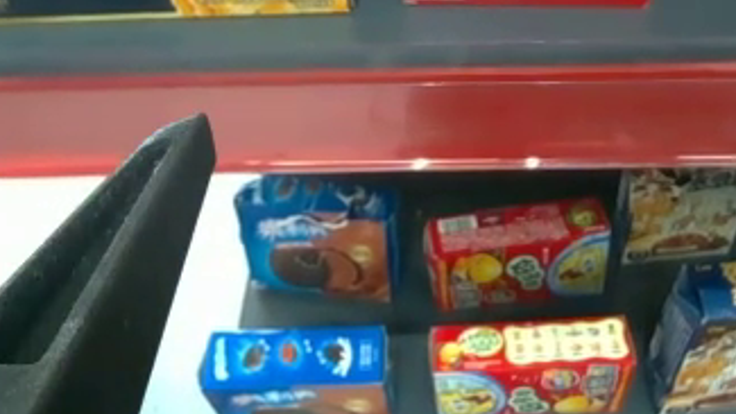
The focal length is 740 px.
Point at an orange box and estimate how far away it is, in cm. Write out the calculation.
Position in the image: (515, 369)
Edges: (434, 376), (635, 364)
Size in pixels = √((635 − 434)² + (376 − 364)²) = 201 px
Actual size ≈ 14.2 cm
Distance from the camera = focal length × actual size / size in pixels = 740 × 14.2 / 201 = 52.3 cm
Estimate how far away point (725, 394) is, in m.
0.54
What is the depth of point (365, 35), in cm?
28.0
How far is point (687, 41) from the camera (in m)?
0.27
